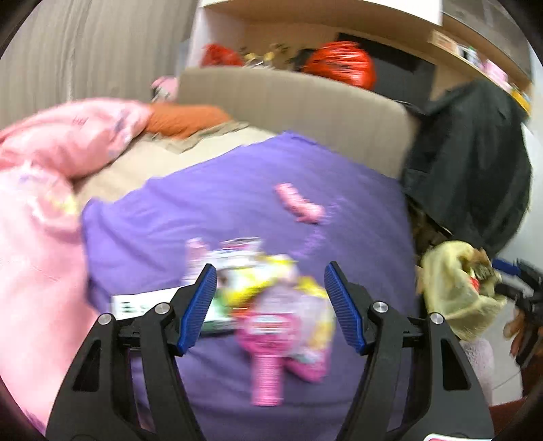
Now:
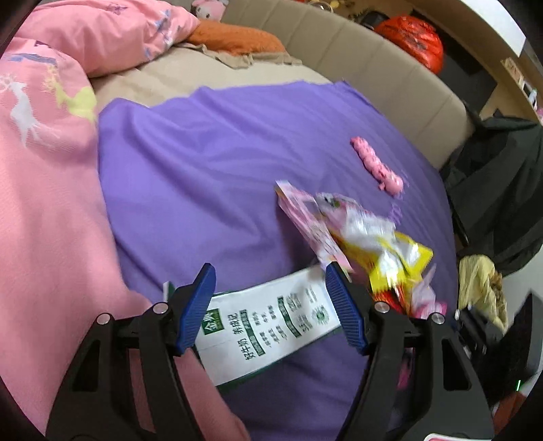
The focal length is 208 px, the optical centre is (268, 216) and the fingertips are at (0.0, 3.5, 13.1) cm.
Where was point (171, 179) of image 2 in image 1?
[126, 248]
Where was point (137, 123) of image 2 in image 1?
[105, 215]
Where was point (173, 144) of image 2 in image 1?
[127, 226]
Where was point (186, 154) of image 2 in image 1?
[135, 232]
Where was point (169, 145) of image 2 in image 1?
[125, 227]
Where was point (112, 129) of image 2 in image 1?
[91, 220]
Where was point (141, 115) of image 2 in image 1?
[107, 209]
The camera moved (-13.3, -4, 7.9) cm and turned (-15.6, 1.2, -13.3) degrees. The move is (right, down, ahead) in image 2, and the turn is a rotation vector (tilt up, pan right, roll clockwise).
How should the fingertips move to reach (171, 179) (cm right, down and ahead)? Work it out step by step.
In image 1: (126, 248)
Lens distortion: too large to triangulate
Depth ≈ 18.1 cm
Right of the camera ≈ -9.2 cm
Down from the camera ≈ -3.5 cm
Offset = (right, down, depth) - fingertips = (-9.2, -3.5, 18.1) - (0.0, 3.5, 13.1) = (-9.2, -7.0, 5.0) cm
Between the fingers? no
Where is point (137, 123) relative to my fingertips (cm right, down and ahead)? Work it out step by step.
In image 1: (105, 215)
Lens distortion: too large to triangulate
Depth ≈ 18.4 cm
Right of the camera ≈ -14.9 cm
Down from the camera ≈ -10.5 cm
Offset = (right, down, depth) - fingertips = (-14.9, -10.5, 18.4) - (0.0, 3.5, 13.1) = (-14.9, -14.0, 5.3) cm
Between the fingers? no
